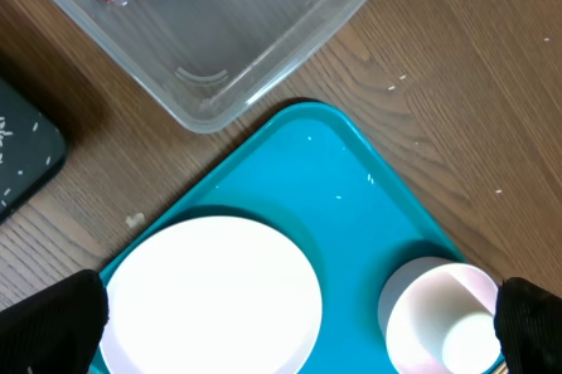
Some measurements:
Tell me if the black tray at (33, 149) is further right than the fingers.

No.

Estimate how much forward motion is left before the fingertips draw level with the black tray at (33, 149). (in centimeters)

About 20.6 cm.

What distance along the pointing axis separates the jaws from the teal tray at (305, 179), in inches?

About 9.8 in.

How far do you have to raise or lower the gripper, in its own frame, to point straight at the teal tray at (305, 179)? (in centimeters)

Down 11.4 cm.

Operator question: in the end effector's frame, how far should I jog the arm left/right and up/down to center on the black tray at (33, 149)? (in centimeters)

Left 20.5 cm and down 6.4 cm.

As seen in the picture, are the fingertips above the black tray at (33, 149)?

No.

